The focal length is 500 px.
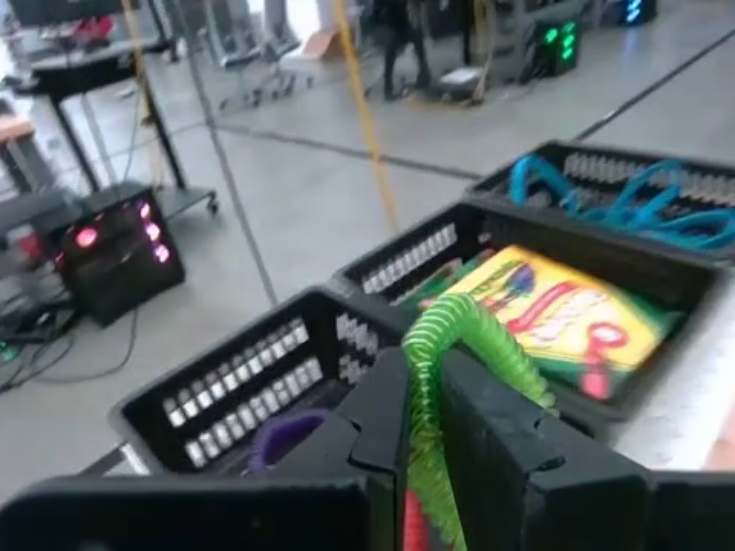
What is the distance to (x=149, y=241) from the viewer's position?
231.0 centimetres

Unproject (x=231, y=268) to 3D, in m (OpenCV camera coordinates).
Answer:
(-0.681, -0.034, 2.515)

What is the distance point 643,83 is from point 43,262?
168.28 inches

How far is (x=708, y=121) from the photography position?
295.6 centimetres

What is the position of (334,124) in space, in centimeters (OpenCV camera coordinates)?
(-27.4, -126.9, 419.2)

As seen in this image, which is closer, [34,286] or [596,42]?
[34,286]

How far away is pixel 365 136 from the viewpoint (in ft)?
12.37

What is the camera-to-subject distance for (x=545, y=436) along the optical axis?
66mm

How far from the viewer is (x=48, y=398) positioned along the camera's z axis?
1923 millimetres

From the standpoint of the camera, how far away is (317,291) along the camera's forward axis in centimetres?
24.9

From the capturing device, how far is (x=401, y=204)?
2.75 m

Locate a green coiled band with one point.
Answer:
(484, 332)

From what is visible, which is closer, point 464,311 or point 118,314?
point 464,311

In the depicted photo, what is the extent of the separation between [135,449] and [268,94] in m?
5.67

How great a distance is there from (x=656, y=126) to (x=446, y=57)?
90.40 inches

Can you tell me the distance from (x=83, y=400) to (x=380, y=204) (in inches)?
67.05

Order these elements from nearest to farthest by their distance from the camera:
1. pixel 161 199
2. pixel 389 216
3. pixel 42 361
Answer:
1. pixel 42 361
2. pixel 389 216
3. pixel 161 199

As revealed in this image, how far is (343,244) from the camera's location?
2471 mm
